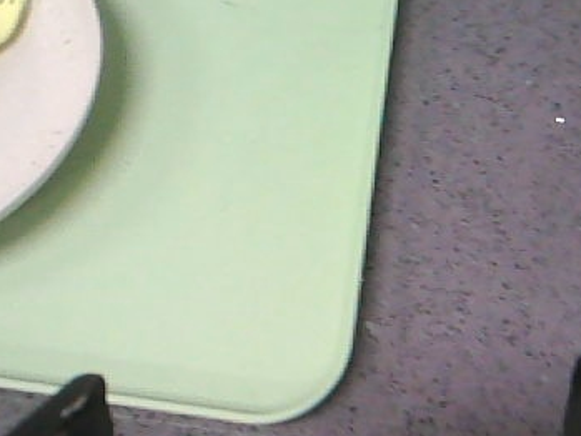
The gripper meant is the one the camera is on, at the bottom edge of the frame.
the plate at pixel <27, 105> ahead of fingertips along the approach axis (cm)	26.2
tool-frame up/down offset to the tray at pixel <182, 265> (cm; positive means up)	-7.2
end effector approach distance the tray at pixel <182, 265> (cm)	21.0
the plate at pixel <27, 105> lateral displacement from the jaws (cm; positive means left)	14.3
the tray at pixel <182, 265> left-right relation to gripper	left
